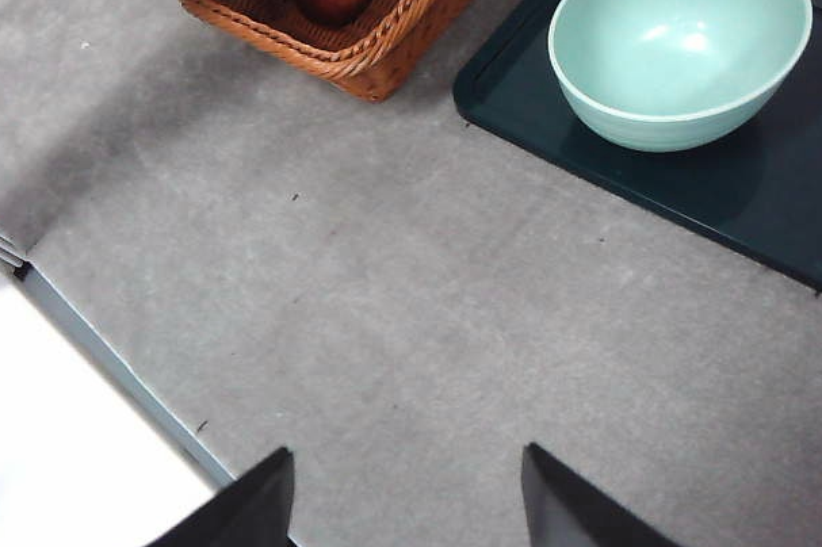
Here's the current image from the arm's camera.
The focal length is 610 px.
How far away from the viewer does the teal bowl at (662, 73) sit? Approximately 35.8 cm.
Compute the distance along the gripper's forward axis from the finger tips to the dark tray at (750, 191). 21.5 cm more.
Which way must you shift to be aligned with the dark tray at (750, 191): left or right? Right, judging by the image.
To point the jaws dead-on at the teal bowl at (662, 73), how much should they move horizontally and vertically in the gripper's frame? 15.0 cm right and 7.6 cm up.
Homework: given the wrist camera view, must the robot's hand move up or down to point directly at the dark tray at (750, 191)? Up in the wrist-cam view.
